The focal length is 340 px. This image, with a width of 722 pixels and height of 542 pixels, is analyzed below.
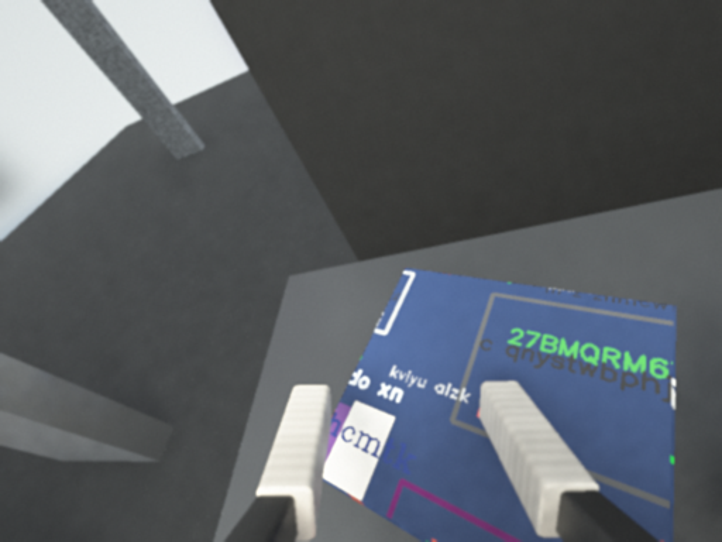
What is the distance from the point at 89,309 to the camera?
174.5cm

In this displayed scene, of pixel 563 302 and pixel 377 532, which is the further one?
pixel 377 532

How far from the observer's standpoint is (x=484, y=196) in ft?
1.268

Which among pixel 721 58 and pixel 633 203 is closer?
pixel 721 58

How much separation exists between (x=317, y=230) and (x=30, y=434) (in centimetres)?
104.1

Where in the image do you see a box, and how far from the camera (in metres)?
(535,340), 0.113 metres

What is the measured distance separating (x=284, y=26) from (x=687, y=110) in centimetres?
35.3

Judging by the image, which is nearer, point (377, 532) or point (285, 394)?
point (377, 532)

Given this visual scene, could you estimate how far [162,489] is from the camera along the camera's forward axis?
937mm

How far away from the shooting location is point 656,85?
0.288 m

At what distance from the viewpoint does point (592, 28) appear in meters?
0.262

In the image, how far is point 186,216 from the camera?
2030 millimetres

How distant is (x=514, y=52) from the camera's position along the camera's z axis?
0.279 m

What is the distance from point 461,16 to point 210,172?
94.62 inches

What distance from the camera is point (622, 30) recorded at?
0.857 feet

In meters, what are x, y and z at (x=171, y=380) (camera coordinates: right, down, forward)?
(-0.660, 0.380, 1.195)

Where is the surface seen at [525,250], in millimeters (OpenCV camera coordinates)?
(102, -13, 214)

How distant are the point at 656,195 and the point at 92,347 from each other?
193.2cm
